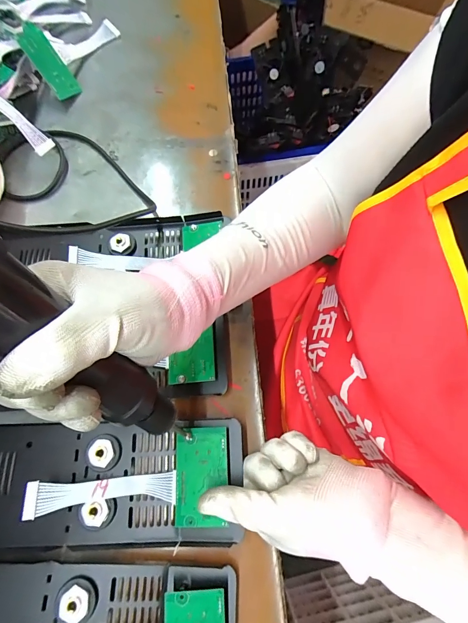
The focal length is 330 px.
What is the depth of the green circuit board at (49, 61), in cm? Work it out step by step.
Opposite edges: (22, 23), (75, 97)
Actual span ≈ 11.9 cm
Apparent span = √((75 - 22)² + (97 - 23)²) = 91 px
Depth = focal length × actual span / apparent span = 330 × 11.9 / 91 = 43.2 cm
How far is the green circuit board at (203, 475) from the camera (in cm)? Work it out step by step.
Opposite edges: (203, 426), (201, 528)
Actual span ≈ 8.5 cm
Apparent span = √((203 - 201)² + (528 - 426)²) = 102 px
Depth = focal length × actual span / apparent span = 330 × 8.5 / 102 = 27.5 cm
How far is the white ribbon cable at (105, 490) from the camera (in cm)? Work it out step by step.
Opposite edges: (23, 502), (176, 489)
Actual span ≈ 12.6 cm
Apparent span = √((176 - 23)² + (502 - 489)²) = 154 px
Depth = focal length × actual span / apparent span = 330 × 12.6 / 154 = 27.0 cm
